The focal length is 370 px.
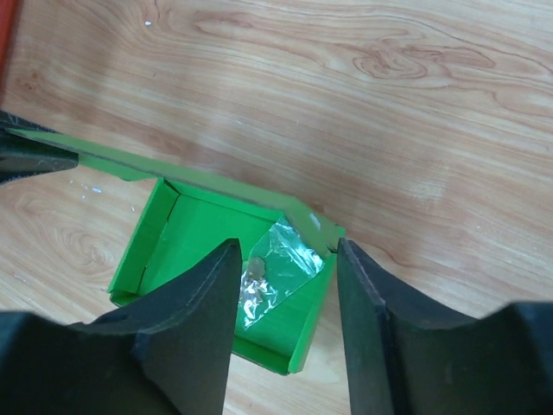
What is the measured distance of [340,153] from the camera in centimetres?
23.5

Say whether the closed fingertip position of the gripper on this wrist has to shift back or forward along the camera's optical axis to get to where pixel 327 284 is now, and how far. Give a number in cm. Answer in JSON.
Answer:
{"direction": "forward", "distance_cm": 7.5}

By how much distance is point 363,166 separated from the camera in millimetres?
230

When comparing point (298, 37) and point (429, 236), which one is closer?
point (429, 236)

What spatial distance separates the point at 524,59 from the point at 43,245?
36.6 centimetres

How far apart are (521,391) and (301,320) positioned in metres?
0.20

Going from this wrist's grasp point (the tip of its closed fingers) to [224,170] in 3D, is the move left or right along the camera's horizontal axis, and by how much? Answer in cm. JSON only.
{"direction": "left", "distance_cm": 3.5}

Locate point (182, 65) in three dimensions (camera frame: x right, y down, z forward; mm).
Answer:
(-70, -106, 278)

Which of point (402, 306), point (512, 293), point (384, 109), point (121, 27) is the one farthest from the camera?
point (121, 27)

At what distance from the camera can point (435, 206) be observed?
0.707 ft

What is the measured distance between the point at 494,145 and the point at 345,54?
0.11 metres

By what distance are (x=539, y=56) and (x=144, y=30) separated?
0.27 m

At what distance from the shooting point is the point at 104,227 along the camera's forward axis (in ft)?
0.94

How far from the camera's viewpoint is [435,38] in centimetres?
22.3

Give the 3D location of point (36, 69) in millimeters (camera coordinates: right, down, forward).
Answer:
(-207, -119, 324)

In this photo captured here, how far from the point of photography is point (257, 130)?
0.835ft

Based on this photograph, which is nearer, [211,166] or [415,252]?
[415,252]

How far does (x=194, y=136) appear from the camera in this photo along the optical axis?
26.9 cm

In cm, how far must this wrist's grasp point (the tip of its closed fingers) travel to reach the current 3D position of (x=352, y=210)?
9.6

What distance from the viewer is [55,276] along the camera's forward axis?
29.9cm

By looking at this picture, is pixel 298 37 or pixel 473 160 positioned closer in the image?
pixel 473 160

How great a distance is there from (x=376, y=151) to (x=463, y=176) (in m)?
0.05

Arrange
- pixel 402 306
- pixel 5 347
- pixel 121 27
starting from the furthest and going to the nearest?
pixel 121 27 → pixel 402 306 → pixel 5 347

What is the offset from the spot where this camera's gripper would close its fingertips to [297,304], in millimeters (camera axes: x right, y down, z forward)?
(14, 41, 74)

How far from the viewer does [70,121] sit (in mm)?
307

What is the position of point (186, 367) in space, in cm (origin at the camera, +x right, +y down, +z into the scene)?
(-1.7, 3.0, 7.0)

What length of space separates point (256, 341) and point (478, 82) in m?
0.21
